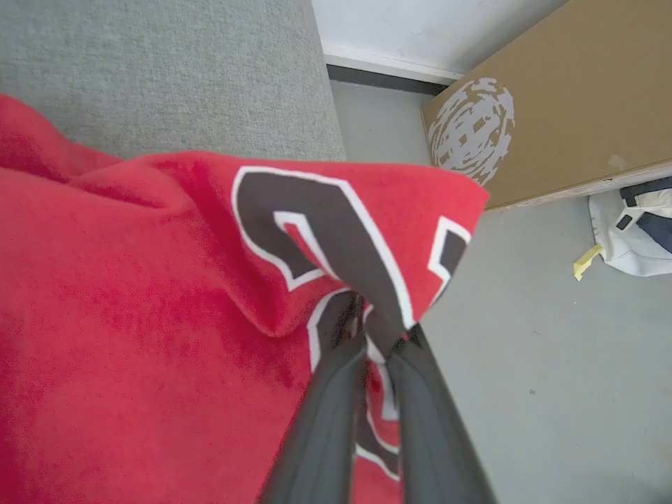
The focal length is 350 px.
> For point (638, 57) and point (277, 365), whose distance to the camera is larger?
point (638, 57)
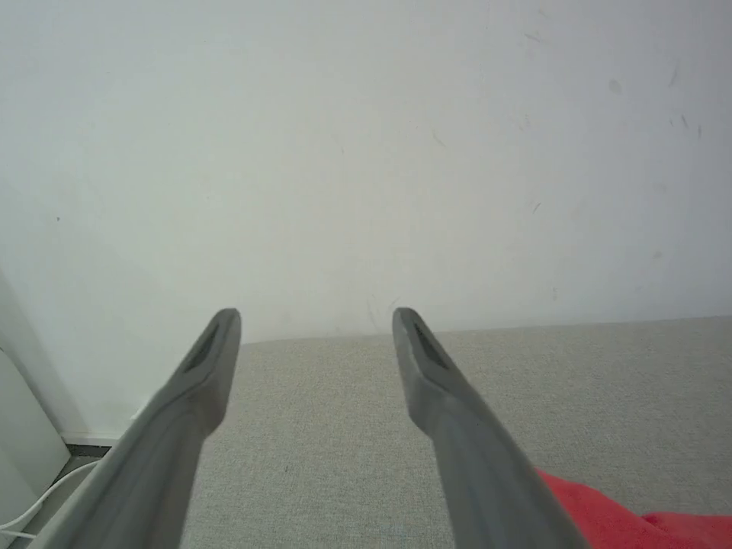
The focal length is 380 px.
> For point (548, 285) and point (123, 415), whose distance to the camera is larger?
point (123, 415)
